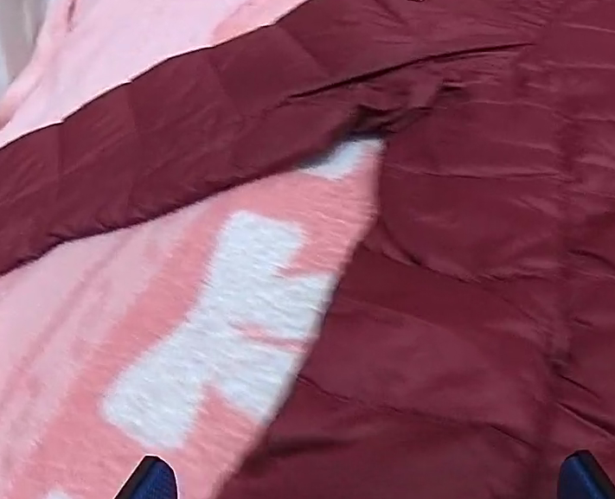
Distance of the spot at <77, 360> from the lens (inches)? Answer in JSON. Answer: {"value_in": 8.2}
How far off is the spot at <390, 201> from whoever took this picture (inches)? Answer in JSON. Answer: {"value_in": 8.5}
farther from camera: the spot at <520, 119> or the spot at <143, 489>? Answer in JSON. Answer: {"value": "spot at <520, 119>"}
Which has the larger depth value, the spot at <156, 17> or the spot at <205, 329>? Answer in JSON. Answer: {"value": "spot at <156, 17>"}
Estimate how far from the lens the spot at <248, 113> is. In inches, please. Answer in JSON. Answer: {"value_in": 11.5}
